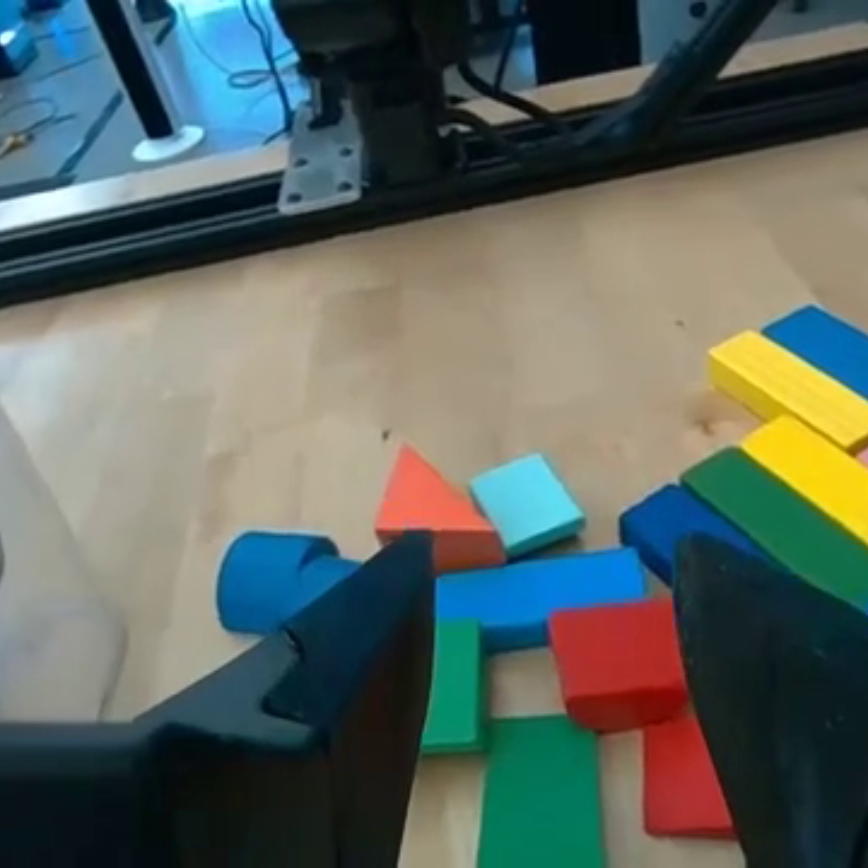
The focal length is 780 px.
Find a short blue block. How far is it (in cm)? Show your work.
Position in the image: (509, 594)
Opposite edges: (534, 560), (547, 633)
Apparent size = sqrt((547 - 534)^2 + (633 - 560)^2) = 74 px
Physical size: about 2.4 cm
Depth = focal length * physical size / apparent size = 780 * 2.4 / 74 = 25.3 cm
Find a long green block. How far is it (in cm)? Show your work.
Position in the image: (541, 808)
Opposite edges: (485, 792), (599, 792)
Apparent size = 599 - 485 = 114 px
Physical size: about 2.9 cm
Depth = focal length * physical size / apparent size = 780 * 2.9 / 114 = 19.8 cm
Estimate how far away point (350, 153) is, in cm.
49.2
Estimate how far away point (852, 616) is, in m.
0.077
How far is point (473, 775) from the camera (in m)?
0.215
